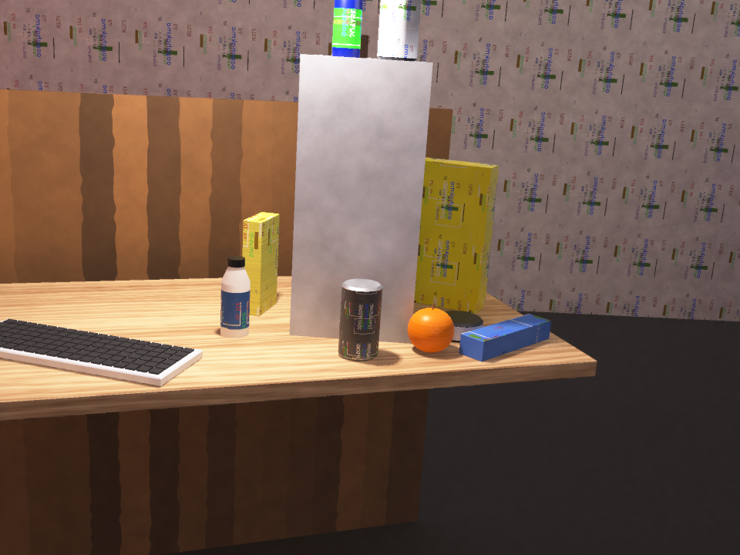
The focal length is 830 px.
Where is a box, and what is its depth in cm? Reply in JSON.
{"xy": [504, 337], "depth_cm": 140.2}
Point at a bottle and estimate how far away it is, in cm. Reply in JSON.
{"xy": [235, 299], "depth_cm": 139.1}
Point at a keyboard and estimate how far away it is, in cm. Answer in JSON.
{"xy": [94, 352], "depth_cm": 125.6}
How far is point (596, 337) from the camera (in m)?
3.874
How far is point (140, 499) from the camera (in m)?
1.961
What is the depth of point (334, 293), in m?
1.418
